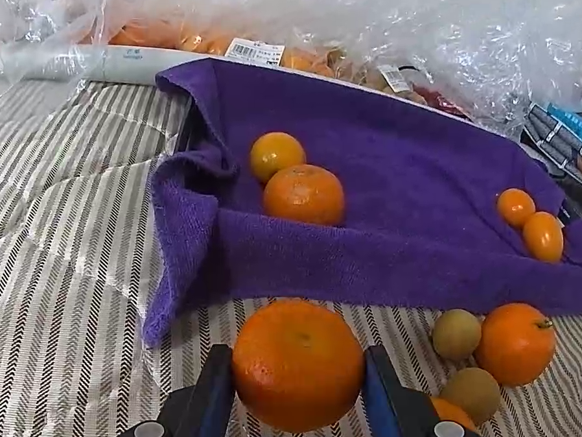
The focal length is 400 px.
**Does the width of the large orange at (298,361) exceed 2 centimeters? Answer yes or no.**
yes

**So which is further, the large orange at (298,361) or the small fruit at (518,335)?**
the small fruit

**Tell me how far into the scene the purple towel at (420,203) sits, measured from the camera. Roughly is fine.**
11 inches

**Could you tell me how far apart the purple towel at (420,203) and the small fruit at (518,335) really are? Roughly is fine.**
5 inches

